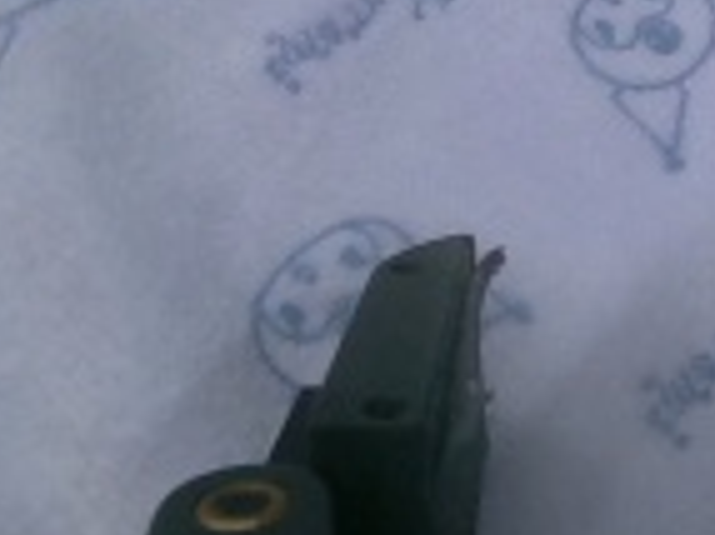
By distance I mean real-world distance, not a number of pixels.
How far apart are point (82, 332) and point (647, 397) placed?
0.05 metres

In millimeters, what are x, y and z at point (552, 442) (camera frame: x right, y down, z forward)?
(18, 16, 99)

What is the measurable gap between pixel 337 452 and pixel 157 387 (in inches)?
1.27

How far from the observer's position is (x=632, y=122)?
12.3cm

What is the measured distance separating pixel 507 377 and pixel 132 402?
3.4cm

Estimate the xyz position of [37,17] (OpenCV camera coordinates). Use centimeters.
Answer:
(-3.5, -2.8, 12.6)

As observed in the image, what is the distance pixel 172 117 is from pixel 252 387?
3.3 cm

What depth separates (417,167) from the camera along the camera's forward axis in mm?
118

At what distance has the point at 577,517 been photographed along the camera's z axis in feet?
0.31

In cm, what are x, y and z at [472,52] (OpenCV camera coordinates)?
(1.4, -2.6, 12.9)

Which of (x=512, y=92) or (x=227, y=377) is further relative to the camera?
(x=512, y=92)

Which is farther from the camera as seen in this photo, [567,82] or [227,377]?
[567,82]

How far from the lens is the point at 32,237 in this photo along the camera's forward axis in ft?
0.36

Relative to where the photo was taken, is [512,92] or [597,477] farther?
[512,92]

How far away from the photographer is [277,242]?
0.359ft

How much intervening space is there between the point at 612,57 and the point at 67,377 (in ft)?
0.24

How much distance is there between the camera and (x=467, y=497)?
0.290 ft

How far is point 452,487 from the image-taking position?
0.267 feet

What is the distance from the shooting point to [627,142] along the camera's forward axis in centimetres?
12.2

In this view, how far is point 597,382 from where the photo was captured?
0.335 feet
